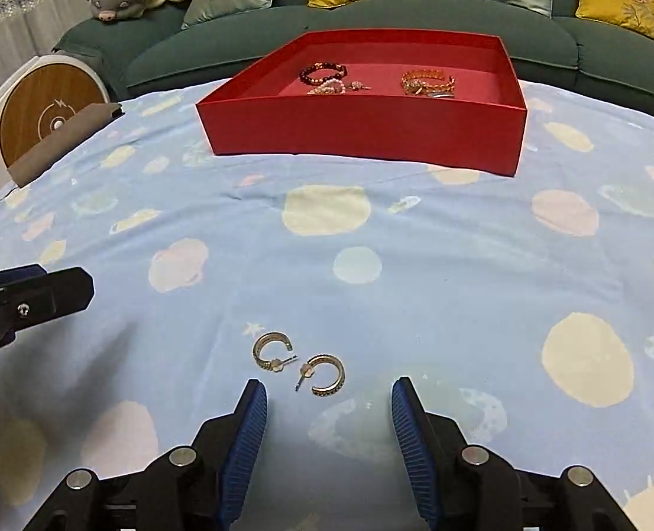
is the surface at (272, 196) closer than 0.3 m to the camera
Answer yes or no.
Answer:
yes
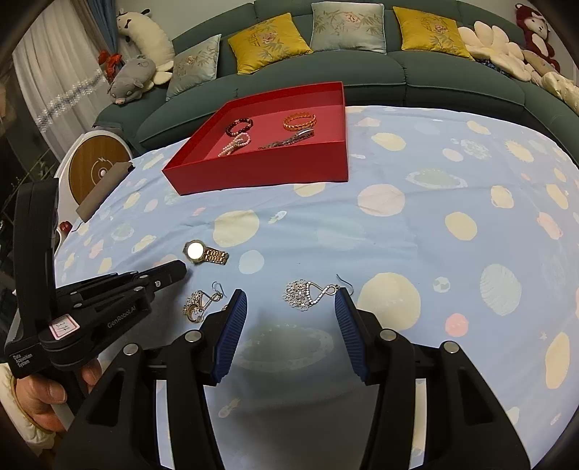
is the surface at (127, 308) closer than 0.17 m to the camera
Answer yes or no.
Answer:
yes
